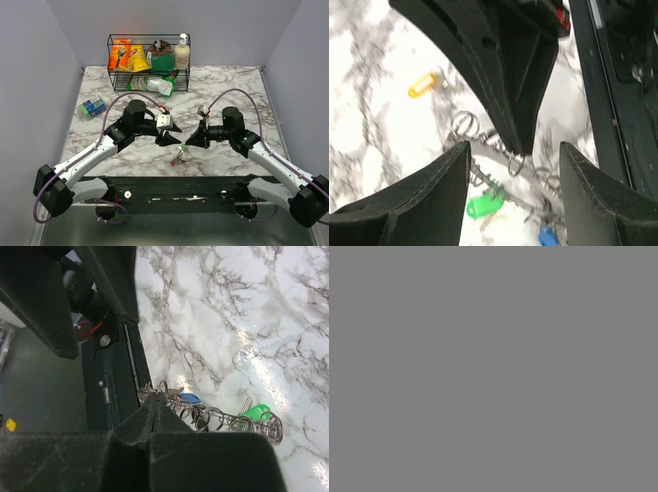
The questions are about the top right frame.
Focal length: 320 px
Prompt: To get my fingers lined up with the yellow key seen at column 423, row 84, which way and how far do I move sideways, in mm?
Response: 146 to the left

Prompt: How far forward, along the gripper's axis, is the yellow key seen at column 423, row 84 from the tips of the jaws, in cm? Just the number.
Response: 24.5

